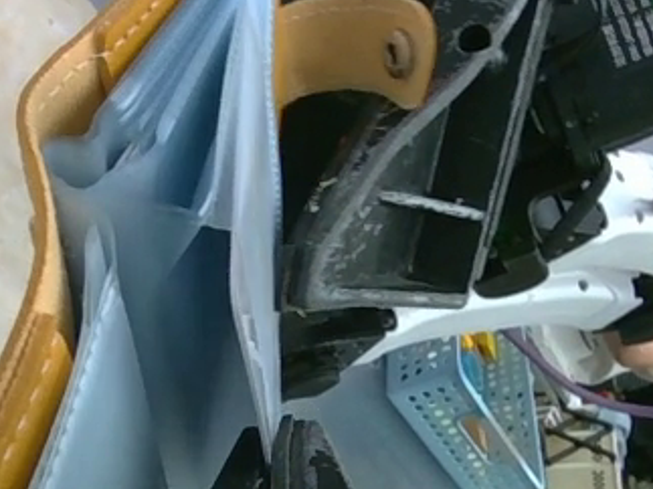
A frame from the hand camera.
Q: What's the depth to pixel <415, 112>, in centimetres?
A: approximately 19.0 centimetres
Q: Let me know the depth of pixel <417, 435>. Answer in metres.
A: approximately 0.891 metres
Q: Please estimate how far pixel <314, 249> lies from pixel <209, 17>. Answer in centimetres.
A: approximately 5.0 centimetres
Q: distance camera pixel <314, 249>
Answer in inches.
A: approximately 6.4 inches
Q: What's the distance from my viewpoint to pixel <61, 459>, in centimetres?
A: approximately 9.4 centimetres
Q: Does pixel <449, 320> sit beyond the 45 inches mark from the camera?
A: no
